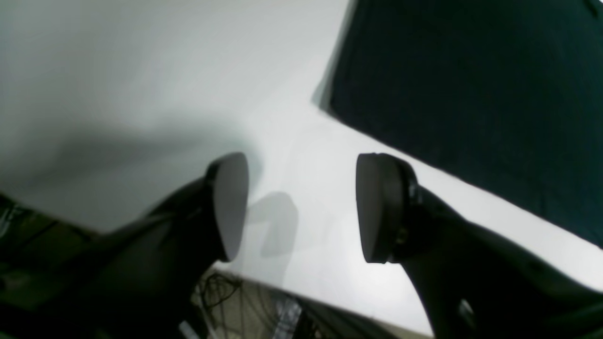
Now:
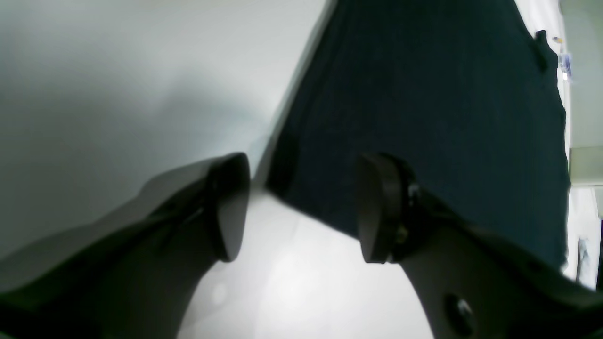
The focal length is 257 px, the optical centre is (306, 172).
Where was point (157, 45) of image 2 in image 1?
[250, 27]
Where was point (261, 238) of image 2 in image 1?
[327, 142]
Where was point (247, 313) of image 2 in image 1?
[324, 192]
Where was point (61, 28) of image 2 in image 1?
[205, 25]
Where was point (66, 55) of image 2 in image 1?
[208, 38]
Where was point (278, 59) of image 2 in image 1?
[324, 25]
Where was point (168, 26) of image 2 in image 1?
[255, 15]
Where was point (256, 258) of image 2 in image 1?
[325, 155]
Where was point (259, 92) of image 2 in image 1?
[314, 48]
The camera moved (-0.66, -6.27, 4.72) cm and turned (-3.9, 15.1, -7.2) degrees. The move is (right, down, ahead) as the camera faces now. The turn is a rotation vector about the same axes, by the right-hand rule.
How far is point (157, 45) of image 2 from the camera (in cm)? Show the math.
In image 1: (250, 27)
Lens distortion: small
Without the rotation = (250, 27) rotated by (3.9, -15.1, 7.2) degrees = (192, -23)
Parallax in y = -23 - 45 = -68 px
Pixels from centre = -23 - 172 = -195 px
Depth = (focal length * move down - pixels from centre * move ahead) / parallax = (257 * (-6.27) - (-195) * 4.72) / (-68) = (-1611.39 - (-920.4)) / (-68) = -690.99 / (-68) = 10.2 cm
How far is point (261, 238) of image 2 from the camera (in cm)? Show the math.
In image 1: (327, 142)
Lens distortion: small
Without the rotation = (327, 142) rotated by (3.9, -15.1, 7.2) degrees = (264, 122)
Parallax in y = 122 - 238 = -116 px
Pixels from centre = 122 - 172 = -50 px
Depth = (focal length * move down - pixels from centre * move ahead) / parallax = (257 * (-6.27) - (-50) * 4.72) / (-116) = (-1611.39 - (-236)) / (-116) = -1375.39 / (-116) = 11.9 cm
